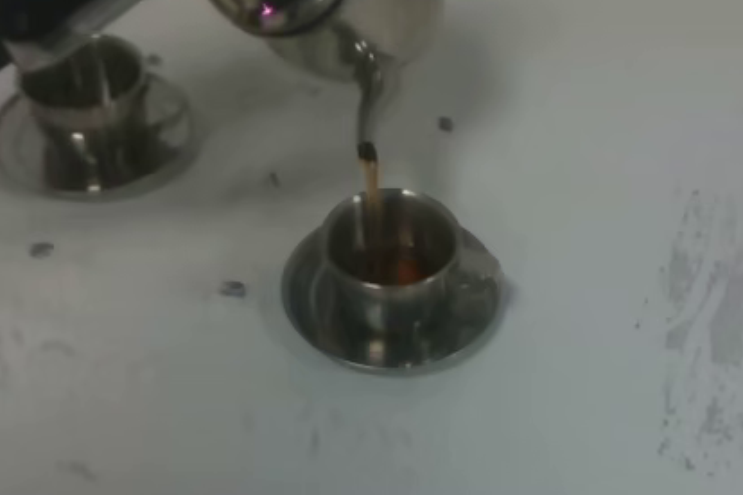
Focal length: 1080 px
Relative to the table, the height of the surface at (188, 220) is 0 cm.
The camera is 35 cm above the table.
